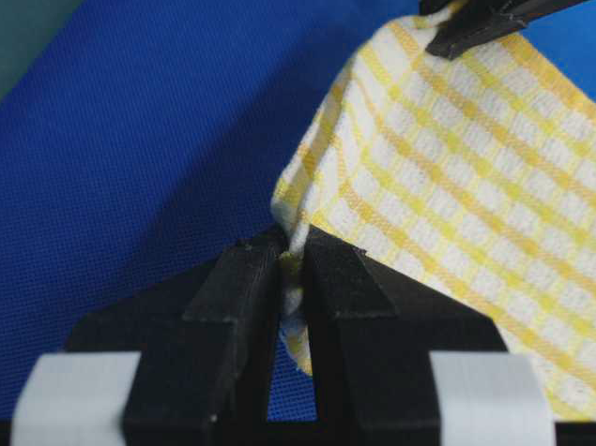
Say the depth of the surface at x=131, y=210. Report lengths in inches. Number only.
7.8
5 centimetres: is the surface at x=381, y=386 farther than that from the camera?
Yep.
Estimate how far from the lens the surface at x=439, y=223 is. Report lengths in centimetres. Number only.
19.2
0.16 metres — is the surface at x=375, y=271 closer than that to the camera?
Yep.
